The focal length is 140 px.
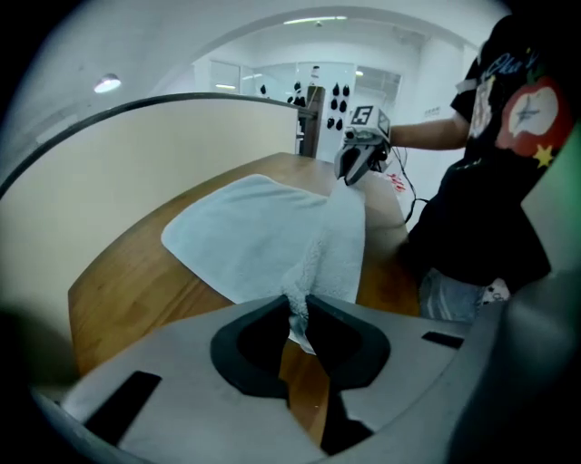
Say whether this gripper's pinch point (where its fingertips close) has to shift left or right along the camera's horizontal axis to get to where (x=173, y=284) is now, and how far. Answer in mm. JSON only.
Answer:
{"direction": "left", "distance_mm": 183}

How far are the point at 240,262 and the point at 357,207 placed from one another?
20.4 cm

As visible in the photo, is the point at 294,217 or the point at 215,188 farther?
the point at 215,188

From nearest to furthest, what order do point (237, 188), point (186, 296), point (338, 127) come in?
point (186, 296) < point (237, 188) < point (338, 127)

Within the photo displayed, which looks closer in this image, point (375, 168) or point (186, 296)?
point (186, 296)

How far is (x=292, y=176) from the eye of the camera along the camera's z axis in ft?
1.490

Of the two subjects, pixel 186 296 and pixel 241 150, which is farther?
pixel 241 150

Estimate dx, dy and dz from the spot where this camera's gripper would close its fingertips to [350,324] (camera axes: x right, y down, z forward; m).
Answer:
(0.021, -0.004, -0.051)

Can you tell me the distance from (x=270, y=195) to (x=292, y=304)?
282mm

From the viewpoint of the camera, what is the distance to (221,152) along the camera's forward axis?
39.9cm

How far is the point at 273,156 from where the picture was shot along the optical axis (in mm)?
633

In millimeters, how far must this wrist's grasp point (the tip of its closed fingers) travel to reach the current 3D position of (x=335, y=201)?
153

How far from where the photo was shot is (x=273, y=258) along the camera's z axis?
203 millimetres

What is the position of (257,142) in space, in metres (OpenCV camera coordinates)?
(-0.160, -0.387, 0.532)

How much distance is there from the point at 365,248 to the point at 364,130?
10.05 inches

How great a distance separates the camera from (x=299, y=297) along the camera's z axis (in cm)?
10.5

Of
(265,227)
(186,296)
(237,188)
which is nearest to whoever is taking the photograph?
(186,296)

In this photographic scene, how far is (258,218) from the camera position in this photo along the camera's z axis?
0.869 feet

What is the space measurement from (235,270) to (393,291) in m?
0.240

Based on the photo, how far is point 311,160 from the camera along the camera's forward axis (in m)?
0.624

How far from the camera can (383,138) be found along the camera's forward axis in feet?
0.749

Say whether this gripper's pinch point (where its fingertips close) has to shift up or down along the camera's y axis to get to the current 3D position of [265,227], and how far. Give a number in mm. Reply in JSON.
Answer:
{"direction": "up", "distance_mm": 58}

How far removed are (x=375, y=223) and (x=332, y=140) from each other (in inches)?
127.20

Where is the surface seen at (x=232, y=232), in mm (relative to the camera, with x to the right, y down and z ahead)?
(-109, 4, 233)

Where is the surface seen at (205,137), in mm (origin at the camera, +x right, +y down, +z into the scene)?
(-267, -283, 325)

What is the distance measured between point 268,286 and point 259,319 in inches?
4.26

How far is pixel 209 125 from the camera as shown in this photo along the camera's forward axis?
31.6cm
